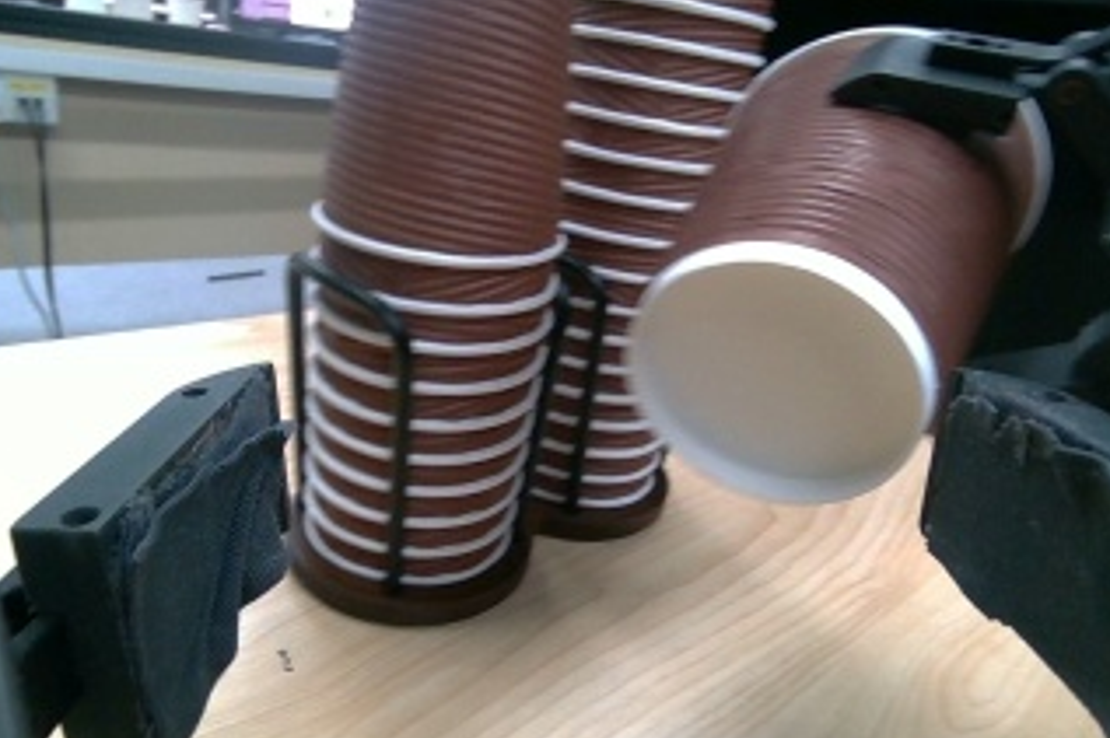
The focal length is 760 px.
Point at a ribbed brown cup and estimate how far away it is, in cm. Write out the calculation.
Pixel: (453, 85)
Edges: (338, 103), (561, 116)
Apparent size = √((561 - 338)² + (116 - 103)²) = 223 px
Physical size ≈ 7.0 cm
Distance = focal length × physical size / apparent size = 760 × 7.0 / 223 = 23.9 cm
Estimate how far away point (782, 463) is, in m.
0.17
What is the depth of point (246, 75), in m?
1.54
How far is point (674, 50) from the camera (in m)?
0.28
